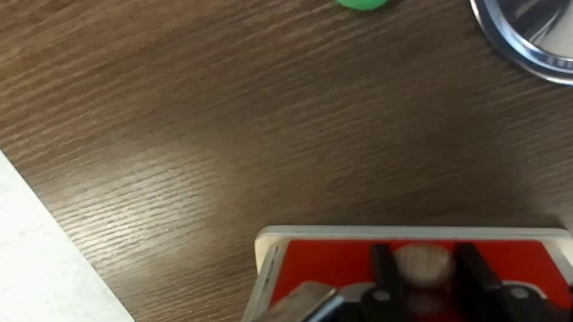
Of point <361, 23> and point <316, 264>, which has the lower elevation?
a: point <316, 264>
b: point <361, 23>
b
